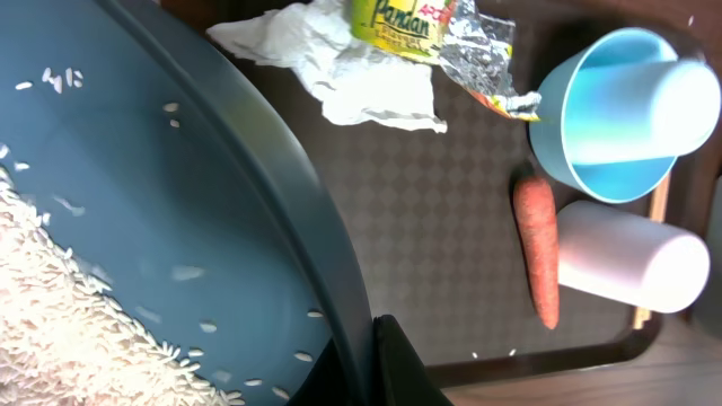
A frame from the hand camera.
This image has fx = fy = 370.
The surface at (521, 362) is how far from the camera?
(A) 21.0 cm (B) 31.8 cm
B
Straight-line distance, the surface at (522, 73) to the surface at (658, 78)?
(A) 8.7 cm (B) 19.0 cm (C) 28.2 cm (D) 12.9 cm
A
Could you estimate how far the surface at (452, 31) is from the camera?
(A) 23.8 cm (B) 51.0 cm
A
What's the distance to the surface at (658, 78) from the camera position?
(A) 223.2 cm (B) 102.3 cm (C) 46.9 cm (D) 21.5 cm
D
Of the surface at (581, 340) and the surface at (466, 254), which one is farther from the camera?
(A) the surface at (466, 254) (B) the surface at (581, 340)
B
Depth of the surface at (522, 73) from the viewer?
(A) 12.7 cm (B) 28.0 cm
B
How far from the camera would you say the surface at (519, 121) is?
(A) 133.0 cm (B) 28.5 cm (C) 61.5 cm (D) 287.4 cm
B
